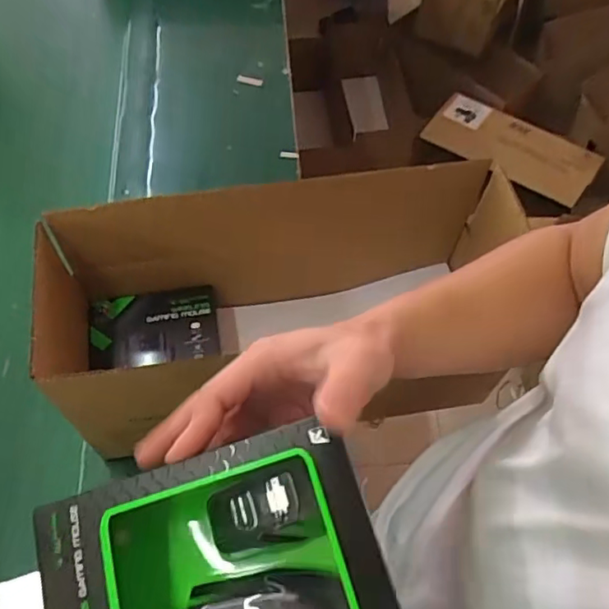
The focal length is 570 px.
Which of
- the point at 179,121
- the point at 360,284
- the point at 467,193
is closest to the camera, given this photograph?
the point at 467,193

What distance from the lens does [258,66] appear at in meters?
1.060

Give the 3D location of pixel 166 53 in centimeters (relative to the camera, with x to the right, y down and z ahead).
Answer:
(-23.8, -41.6, 100.3)

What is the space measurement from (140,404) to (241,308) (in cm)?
26.6

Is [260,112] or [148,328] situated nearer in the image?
[148,328]

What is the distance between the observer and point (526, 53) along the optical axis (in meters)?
2.086

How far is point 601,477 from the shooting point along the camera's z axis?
0.267 m

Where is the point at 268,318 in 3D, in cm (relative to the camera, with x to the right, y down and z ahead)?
(-5.4, 2.4, 80.2)

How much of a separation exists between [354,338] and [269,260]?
410mm

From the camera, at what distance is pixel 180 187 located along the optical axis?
43.17 inches

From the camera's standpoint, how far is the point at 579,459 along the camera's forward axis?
0.281 m

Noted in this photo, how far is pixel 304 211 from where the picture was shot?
66.5cm

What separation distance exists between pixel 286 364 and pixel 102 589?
0.157 meters

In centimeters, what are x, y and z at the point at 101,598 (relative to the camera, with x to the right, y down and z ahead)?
(-10.8, 15.7, 28.2)

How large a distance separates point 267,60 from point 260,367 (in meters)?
0.876

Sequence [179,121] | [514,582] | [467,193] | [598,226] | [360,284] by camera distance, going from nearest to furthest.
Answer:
[514,582] < [598,226] < [467,193] < [360,284] < [179,121]

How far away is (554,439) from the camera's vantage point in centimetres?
30.3

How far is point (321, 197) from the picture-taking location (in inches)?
25.61

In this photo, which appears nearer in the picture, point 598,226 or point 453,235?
point 598,226

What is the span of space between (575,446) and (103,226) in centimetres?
50.7

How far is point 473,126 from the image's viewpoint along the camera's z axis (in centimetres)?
178.6

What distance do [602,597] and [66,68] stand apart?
4.222 feet
